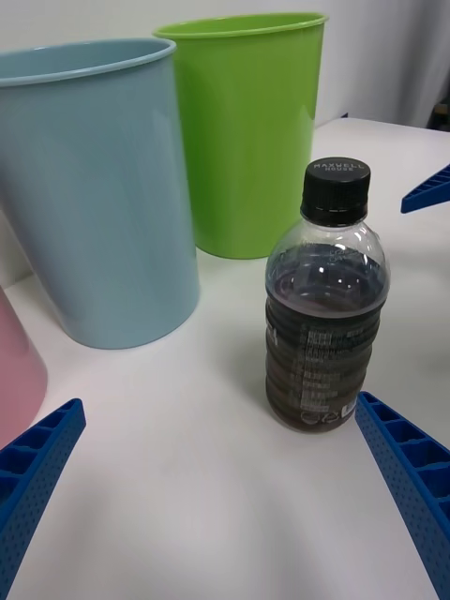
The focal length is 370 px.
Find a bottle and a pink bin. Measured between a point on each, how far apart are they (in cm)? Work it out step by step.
Bottle: at (327, 291), depth ≈ 18.6 cm
Pink bin: at (22, 376), depth ≈ 27.9 cm
Difference across the image ≈ 21.4 cm
Depth difference = 27.9 − 18.6 = 9.3 cm
Total distance = √(difference across the image² + depth difference²) = √(21.4² + 9.3²) = 23.3 cm
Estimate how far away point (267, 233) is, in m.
0.42
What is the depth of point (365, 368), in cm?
23.4
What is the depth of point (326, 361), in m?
0.21
